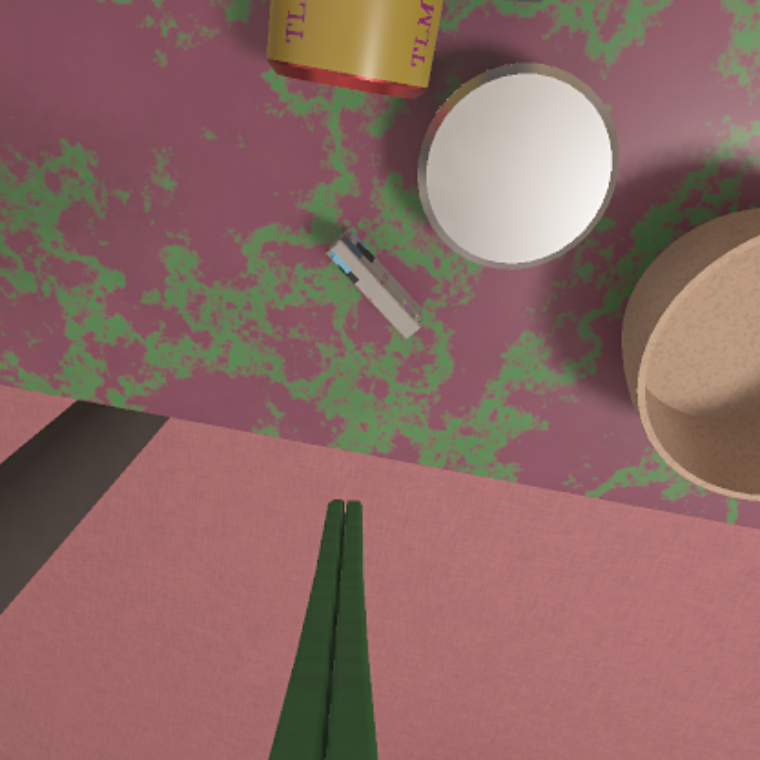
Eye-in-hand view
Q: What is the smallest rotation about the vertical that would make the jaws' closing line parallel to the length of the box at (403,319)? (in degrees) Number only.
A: 47
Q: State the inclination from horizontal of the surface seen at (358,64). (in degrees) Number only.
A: 15
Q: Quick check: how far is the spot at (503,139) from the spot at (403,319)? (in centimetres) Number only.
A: 9.4
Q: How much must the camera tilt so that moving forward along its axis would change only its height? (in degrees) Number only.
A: 28
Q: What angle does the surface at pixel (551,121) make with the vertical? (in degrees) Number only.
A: 90
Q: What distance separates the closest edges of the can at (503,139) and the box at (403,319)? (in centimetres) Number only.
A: 3.7
